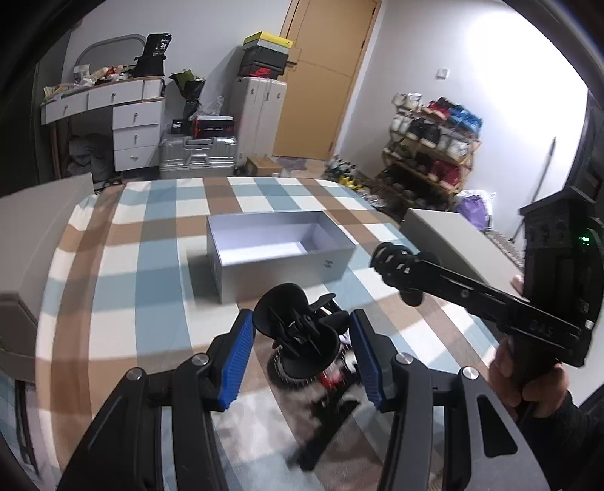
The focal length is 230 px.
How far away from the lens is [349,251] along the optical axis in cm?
30.6

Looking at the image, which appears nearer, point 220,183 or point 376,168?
point 220,183

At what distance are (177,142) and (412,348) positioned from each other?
1.378 meters

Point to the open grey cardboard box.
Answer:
(281,250)

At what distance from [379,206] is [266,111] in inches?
40.19

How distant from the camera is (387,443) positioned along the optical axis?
16.8 centimetres

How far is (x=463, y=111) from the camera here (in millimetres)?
1011

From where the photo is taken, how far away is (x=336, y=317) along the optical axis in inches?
4.58

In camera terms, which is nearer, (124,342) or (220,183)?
(124,342)

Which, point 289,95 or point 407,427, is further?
point 289,95

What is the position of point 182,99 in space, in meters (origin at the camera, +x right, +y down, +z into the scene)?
(-0.925, -1.216, 1.299)

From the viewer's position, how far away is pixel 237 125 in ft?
4.481

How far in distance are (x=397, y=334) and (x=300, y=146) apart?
7.459ft

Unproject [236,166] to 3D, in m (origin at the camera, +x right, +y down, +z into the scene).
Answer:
(-0.465, -0.651, 1.513)

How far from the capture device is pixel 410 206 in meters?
1.495

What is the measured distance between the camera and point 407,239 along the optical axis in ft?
1.674

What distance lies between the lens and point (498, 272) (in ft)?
1.397

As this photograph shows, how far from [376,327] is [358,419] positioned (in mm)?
130
